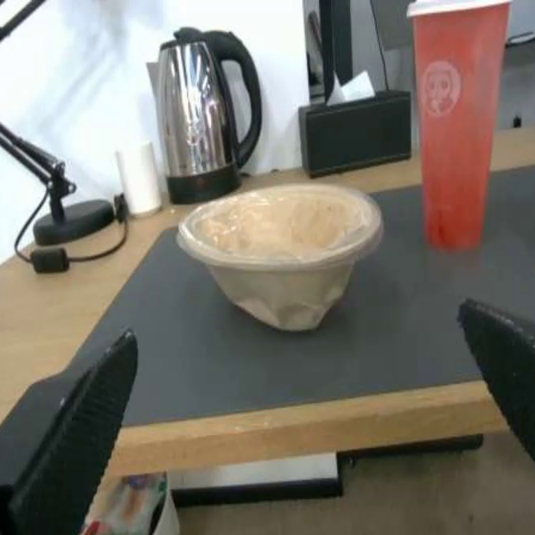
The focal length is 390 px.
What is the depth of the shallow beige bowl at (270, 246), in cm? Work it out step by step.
Physical span ≈ 14.1 cm
Edges: (232, 301), (314, 184)
Span in the image = sqrt((314 - 232)^2 + (301 - 184)^2) = 143 px
Depth = focal length * physical span / span in the image = 390 * 14.1 / 143 = 38.5 cm
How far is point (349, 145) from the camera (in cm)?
74.0
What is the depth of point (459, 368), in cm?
27.6
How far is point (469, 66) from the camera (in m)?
0.342
